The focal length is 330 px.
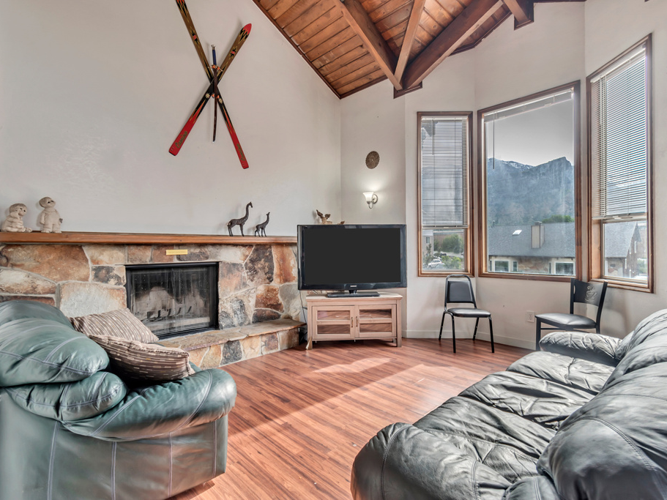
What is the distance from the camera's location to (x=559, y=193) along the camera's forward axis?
133 inches

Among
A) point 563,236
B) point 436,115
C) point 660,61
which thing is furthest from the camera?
point 436,115

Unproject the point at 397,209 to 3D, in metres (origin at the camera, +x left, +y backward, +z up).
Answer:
(-0.79, -4.11, 0.51)

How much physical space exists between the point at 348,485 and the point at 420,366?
1664 mm

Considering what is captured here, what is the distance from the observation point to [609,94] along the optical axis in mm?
2980

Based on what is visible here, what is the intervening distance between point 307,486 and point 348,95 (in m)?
4.55

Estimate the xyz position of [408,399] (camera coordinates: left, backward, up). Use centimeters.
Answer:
(-53, -238, -107)

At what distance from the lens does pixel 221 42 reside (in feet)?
11.5

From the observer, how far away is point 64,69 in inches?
98.8

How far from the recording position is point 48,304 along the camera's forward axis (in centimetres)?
227

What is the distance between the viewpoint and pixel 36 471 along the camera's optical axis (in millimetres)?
1177

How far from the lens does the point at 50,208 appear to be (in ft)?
7.72

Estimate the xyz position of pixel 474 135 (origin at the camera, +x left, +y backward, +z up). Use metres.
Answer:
(-1.66, -3.91, 1.35)

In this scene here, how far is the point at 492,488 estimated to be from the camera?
2.54ft

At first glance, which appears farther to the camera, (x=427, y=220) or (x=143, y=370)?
(x=427, y=220)

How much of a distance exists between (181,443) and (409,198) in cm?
338

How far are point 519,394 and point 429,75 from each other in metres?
3.70

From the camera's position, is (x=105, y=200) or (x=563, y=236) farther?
(x=563, y=236)

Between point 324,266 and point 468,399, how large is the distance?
7.78ft

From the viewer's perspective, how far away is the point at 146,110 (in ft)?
9.67

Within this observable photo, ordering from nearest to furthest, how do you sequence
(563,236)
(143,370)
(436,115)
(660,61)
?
(143,370)
(660,61)
(563,236)
(436,115)

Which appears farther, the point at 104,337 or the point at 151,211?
the point at 151,211

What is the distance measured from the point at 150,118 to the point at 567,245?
164 inches
